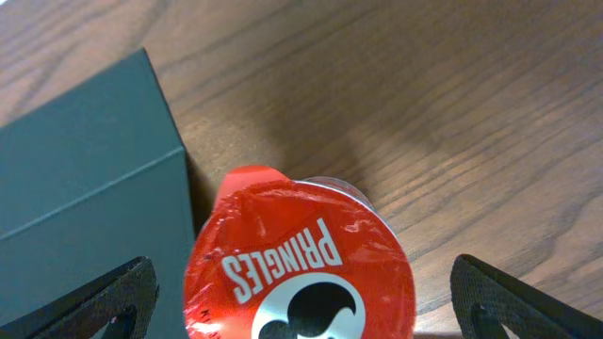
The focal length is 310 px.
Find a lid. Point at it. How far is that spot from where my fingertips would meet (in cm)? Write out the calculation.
Where the fingertips would meet: at (298, 280), depth ≈ 9.5 cm
Lid: at (298, 269), depth ≈ 9.3 cm
Forward = object depth − fingertip depth = 9.3 − 9.5 = -0.2 cm
Right of the fingertips ≈ 0.0 cm
Down from the fingertips ≈ -0.4 cm
Distance = √(forward² + right² + down²) = √((-0.2)² + 0.0² + (-0.4)²) = 0.4 cm
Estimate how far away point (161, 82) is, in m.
0.21
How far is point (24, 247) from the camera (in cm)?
21.0
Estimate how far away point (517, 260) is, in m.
0.17
